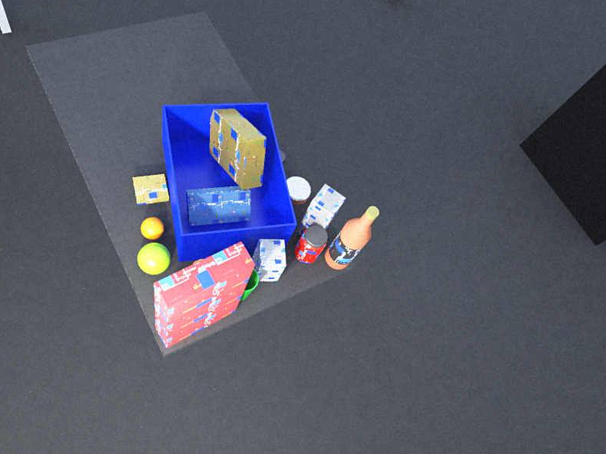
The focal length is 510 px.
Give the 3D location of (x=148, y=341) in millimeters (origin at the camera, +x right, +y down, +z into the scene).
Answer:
(-645, 481, 2149)

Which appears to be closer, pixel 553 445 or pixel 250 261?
pixel 250 261

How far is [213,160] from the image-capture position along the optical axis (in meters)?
1.575

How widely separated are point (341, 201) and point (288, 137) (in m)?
1.466

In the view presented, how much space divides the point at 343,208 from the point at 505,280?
0.935 meters

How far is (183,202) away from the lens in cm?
149.0

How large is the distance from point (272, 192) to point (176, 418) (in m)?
1.090

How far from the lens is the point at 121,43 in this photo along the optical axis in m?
1.688

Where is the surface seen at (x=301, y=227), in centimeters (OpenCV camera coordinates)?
(-0.4, 0.2, 150.1)

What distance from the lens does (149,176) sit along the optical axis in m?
1.470

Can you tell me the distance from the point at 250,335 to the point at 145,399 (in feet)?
1.634

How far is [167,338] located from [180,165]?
555 mm

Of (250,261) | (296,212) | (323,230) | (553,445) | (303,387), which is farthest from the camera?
(553,445)

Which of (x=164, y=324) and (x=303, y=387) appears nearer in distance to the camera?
(x=164, y=324)

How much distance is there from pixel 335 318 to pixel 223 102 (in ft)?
3.839

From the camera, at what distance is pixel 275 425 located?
83.70 inches

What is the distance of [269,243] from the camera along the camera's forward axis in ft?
4.469

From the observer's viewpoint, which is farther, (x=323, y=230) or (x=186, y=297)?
(x=323, y=230)

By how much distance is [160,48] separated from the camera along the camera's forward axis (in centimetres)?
171.7

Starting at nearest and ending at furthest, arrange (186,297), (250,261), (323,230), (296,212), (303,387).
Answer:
(186,297) → (250,261) → (323,230) → (296,212) → (303,387)

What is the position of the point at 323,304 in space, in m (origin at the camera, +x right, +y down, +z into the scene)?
(0.094, 0.365, 2.409)

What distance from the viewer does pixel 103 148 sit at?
59.30 inches

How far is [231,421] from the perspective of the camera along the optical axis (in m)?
2.091
